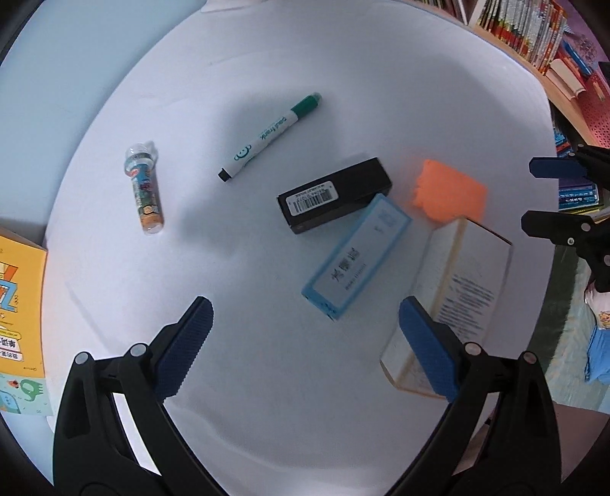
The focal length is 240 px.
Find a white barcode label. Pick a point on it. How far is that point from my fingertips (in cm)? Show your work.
Where the fingertips would meet: pixel (305, 299), depth: about 13.1 cm
White barcode label: pixel (323, 193), depth: about 14.8 cm
Ahead = object depth - fingertip depth = 14.8 - 13.1 = 1.7 cm
Right of the fingertips: about 1.1 cm
Down from the fingertips: about -6.3 cm
Distance = sqrt(ahead^2 + right^2 + down^2) = sqrt(1.7^2 + 1.1^2 + (-6.3)^2) = 6.6 cm
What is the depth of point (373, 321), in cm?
15.6
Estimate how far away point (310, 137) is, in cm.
18.2
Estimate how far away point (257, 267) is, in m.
0.170
